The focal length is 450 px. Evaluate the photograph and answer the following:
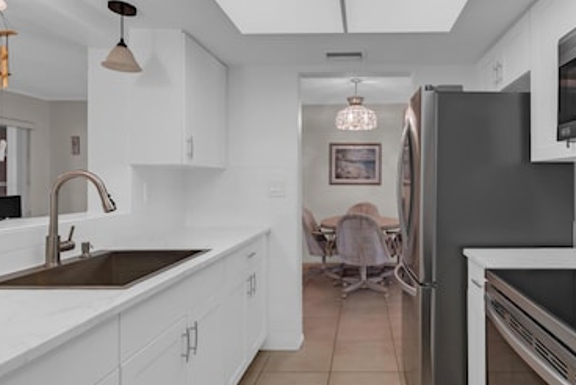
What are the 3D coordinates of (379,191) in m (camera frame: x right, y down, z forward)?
(1.35, -0.02, 6.32)

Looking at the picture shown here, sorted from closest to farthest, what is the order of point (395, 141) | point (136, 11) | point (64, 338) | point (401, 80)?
point (64, 338)
point (136, 11)
point (401, 80)
point (395, 141)

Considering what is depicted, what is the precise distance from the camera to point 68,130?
2919 millimetres

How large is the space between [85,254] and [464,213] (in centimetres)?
176

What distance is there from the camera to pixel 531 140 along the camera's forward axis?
6.66ft

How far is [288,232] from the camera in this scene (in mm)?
3402

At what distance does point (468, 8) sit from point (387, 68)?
113cm

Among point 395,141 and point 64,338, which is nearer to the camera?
point 64,338

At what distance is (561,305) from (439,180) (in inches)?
43.9

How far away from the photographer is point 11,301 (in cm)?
142

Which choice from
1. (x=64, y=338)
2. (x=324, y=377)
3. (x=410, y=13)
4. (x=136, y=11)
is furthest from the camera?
(x=324, y=377)

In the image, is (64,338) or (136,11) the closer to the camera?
(64,338)

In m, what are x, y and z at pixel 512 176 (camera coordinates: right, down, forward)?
(1.13, -0.08, 2.09)

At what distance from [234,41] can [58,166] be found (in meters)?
1.26

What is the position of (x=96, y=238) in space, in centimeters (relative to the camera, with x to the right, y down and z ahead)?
(-92, 22, 241)

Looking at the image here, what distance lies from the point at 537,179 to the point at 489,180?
0.24 metres

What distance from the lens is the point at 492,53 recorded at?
2723 millimetres

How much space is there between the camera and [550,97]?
1.79 m

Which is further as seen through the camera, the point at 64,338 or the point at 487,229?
the point at 487,229

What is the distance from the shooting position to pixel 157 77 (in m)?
2.77

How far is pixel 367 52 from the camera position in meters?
2.92

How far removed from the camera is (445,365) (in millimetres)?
2180

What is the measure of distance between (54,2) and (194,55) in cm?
82
